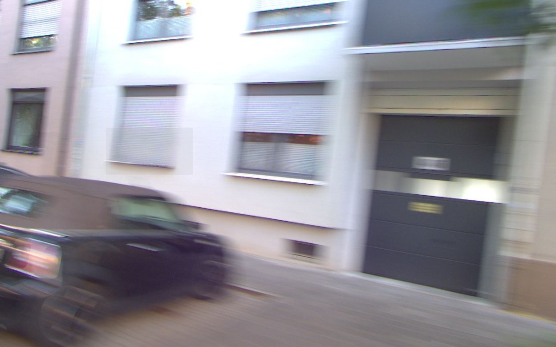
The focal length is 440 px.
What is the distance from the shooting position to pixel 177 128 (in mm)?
10411

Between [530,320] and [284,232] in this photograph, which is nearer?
[530,320]

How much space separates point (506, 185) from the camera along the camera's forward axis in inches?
305

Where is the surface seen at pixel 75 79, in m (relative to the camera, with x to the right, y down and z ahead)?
(-5.71, -2.55, 12.08)

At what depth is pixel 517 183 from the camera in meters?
7.21

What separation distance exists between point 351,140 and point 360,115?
50cm

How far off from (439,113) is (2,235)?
7.29m

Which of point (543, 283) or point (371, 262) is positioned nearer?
point (543, 283)

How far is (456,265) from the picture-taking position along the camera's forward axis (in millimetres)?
8027

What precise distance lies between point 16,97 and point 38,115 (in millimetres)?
1189

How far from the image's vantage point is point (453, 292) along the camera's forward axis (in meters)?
7.99

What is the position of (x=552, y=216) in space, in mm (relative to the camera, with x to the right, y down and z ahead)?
(4111, 637, 6972)

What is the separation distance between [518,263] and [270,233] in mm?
4362

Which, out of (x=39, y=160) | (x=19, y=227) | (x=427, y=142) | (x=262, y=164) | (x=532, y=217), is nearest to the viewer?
(x=19, y=227)

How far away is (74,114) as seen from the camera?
1199cm

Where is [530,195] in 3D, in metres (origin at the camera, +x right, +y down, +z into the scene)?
(3.87, 0.34, 7.12)

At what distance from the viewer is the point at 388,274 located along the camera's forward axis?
8.55 meters

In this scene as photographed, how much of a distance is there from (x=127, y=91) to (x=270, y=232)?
5.43 meters

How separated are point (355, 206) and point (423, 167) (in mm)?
1416

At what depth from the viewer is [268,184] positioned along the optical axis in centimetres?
906

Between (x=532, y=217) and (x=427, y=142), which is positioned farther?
(x=427, y=142)

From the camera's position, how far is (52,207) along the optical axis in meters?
3.60

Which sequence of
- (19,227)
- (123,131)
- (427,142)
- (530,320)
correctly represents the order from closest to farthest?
1. (19,227)
2. (530,320)
3. (427,142)
4. (123,131)
